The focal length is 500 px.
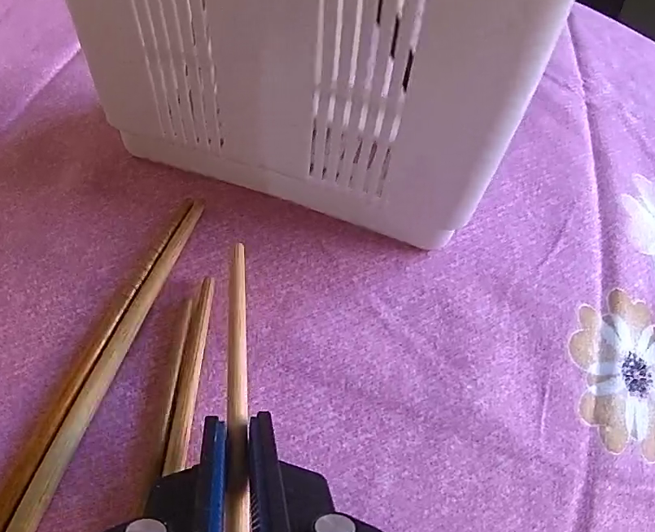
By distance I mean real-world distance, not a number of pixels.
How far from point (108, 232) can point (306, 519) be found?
12.8cm

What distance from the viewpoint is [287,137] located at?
5.86 inches

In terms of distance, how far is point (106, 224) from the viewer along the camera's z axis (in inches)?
6.68

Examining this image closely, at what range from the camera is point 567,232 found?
7.45 inches

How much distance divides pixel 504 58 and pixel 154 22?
91 mm

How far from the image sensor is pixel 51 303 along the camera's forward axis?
0.496ft

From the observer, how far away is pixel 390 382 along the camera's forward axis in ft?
0.491

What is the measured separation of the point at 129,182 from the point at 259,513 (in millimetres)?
142

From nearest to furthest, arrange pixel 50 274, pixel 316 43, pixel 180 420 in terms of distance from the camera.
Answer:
pixel 316 43, pixel 180 420, pixel 50 274

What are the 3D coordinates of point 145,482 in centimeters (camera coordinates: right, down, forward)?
(-5.0, 6.2, 12.6)

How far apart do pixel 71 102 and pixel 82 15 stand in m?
0.089

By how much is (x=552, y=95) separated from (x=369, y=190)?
151mm

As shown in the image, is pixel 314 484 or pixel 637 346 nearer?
pixel 314 484

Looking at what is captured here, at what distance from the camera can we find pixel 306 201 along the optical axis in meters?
0.174

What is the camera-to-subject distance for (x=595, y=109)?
238 mm

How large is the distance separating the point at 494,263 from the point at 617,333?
57mm

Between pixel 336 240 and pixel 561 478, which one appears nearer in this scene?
pixel 561 478

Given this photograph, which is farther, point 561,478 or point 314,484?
point 561,478

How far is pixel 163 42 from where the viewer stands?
0.128 meters

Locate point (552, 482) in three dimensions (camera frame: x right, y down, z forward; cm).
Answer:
(7.5, 6.5, 13.8)

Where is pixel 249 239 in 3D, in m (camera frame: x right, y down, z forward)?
(-0.027, -0.009, 0.171)

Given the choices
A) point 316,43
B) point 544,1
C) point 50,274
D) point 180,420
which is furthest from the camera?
point 50,274

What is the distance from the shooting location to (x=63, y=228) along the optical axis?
0.166m
